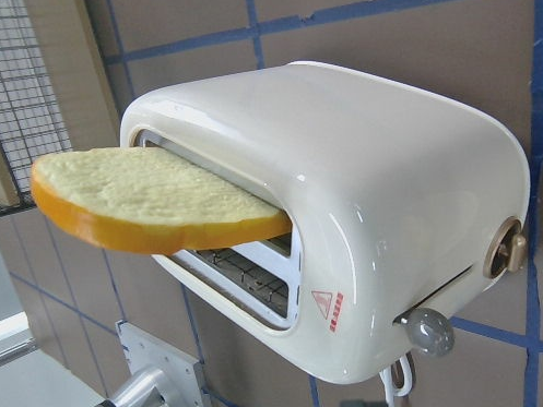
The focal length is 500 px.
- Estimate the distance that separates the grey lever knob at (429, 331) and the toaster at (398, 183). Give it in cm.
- I get 6.8 cm.
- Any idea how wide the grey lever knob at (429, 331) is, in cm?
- Just about 2.5 cm.
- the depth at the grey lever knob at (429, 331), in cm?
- About 22.8 cm.
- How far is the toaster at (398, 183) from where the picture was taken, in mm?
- The depth is 231 mm.
